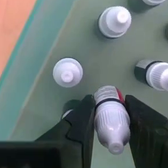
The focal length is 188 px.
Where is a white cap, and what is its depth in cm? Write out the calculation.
Pixel: (110, 117)
Opposite edges: (112, 101), (112, 153)
Size in the image = 153 − 101 = 52 px
Real size ≈ 2.4 cm
Depth = focal length × real size / size in the image = 188 × 2.4 / 52 = 8.7 cm
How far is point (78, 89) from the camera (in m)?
0.146
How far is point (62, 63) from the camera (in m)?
0.102
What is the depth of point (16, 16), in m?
0.136
